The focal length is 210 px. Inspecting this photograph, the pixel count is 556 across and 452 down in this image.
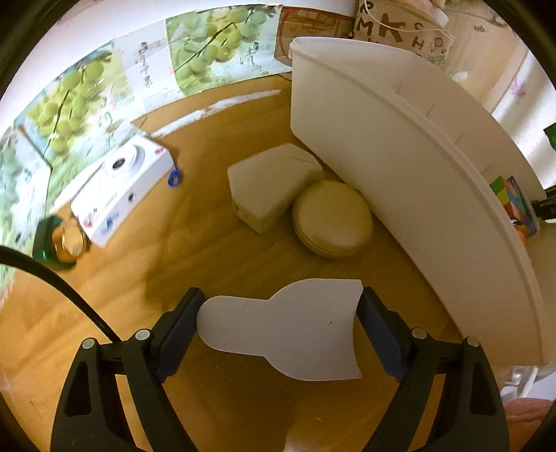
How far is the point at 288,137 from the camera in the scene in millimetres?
175

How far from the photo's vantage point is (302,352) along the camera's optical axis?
0.099 m

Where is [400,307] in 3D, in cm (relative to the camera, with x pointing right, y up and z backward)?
(8.3, -5.1, -12.2)

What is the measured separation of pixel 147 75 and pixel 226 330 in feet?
0.918

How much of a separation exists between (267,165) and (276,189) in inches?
0.76

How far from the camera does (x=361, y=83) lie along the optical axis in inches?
3.33

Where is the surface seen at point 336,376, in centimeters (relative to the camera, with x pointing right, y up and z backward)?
(3.3, -8.1, -9.7)

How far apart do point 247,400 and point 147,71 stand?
12.78 inches

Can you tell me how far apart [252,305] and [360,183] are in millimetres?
106

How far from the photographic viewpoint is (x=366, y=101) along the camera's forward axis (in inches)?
3.59

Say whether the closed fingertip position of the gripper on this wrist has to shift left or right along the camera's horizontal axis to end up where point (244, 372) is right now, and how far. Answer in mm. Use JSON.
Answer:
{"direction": "left", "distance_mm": 19}

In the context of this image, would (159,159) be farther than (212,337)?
Yes

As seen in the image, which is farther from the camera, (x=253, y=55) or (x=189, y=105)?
(x=253, y=55)

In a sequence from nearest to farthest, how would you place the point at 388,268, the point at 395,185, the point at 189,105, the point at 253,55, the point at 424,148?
1. the point at 424,148
2. the point at 395,185
3. the point at 388,268
4. the point at 189,105
5. the point at 253,55

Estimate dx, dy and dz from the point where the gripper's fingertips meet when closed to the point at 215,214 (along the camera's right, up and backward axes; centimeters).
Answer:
(-4.2, 4.7, -0.9)

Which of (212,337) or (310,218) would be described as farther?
(310,218)

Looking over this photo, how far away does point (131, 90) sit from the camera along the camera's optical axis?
0.168 meters

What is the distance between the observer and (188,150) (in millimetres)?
162

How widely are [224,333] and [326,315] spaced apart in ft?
0.175

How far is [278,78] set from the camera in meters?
0.227

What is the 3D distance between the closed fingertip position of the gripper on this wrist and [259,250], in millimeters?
27

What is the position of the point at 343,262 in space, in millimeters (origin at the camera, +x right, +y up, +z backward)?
(42, -19, -132)

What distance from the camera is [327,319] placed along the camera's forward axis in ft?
0.332

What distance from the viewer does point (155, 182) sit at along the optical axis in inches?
5.62

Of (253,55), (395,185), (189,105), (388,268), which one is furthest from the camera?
(253,55)

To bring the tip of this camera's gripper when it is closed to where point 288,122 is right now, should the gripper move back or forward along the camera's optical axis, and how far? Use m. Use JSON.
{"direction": "forward", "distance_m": 0.055}

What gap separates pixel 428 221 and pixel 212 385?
0.512 feet
